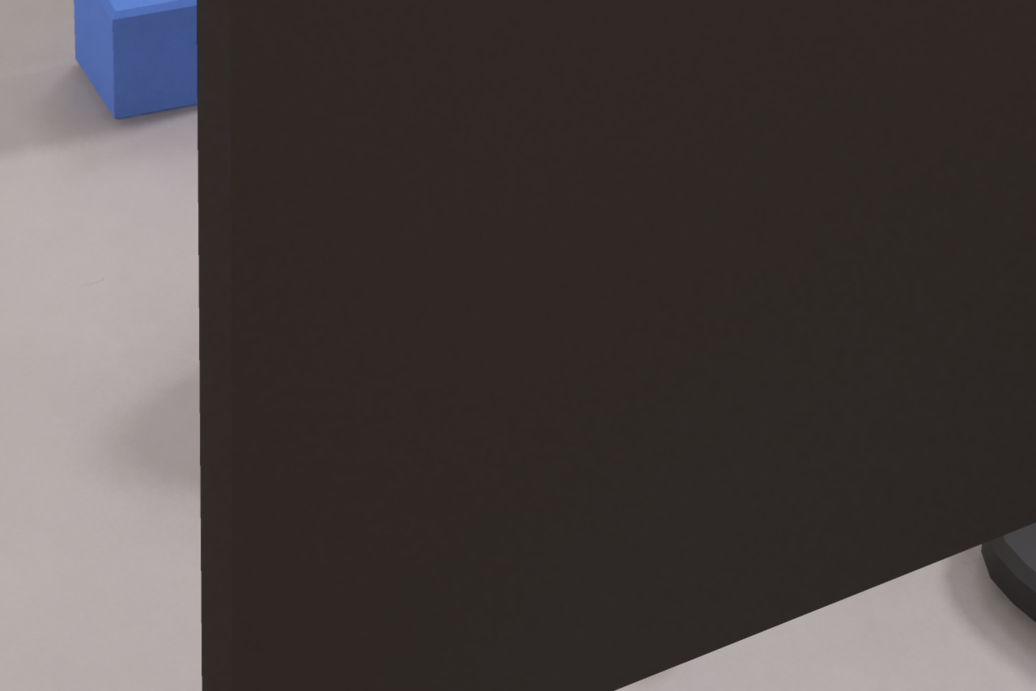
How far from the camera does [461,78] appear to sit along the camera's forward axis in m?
0.52

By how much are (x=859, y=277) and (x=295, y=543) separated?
0.301ft

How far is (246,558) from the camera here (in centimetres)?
54.1

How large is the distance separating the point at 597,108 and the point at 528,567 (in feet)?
0.23

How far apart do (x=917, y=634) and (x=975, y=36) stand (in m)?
0.20

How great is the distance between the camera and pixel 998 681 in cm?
73.4

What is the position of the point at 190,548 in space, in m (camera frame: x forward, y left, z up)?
(0.758, 0.059, -0.037)

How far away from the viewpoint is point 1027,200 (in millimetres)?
595

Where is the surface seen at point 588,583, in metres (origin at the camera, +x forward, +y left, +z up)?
(0.582, -0.010, -0.033)

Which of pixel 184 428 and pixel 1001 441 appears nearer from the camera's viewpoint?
pixel 1001 441

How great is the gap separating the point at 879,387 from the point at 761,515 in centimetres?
2.5

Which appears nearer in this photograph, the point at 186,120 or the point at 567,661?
the point at 567,661

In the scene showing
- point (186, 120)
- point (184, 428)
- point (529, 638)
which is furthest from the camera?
point (186, 120)

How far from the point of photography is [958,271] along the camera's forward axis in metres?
0.59

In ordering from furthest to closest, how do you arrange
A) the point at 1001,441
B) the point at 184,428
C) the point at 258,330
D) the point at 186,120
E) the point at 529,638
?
the point at 186,120
the point at 184,428
the point at 1001,441
the point at 529,638
the point at 258,330

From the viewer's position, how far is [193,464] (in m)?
0.78

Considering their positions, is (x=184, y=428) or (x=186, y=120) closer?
(x=184, y=428)

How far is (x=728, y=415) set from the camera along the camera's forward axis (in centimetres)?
58.1

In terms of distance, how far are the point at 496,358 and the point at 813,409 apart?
61 mm

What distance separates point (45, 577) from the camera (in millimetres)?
749

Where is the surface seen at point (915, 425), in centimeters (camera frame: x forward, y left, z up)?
(60.6, -5.7, -1.1)

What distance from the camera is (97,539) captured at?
29.88 inches

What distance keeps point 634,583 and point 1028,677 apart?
0.548 feet
